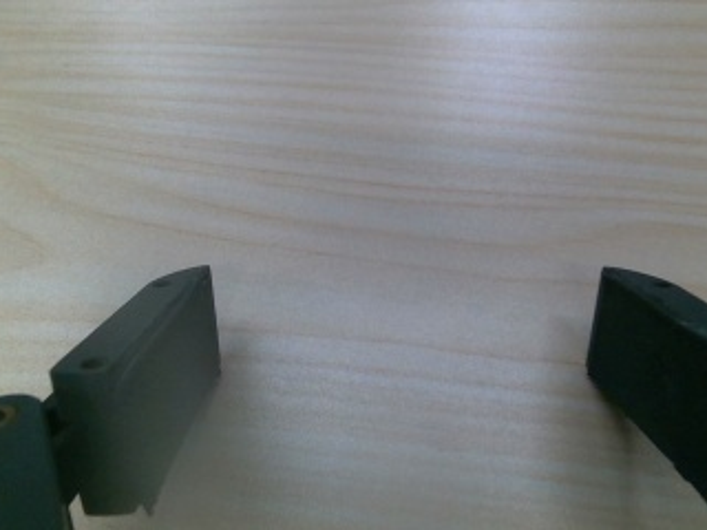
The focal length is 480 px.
camera depth of the surface at x=593, y=118	138 millimeters
camera depth of the surface at x=639, y=104	140 millimeters
camera depth of the surface at x=537, y=471	93 millimeters
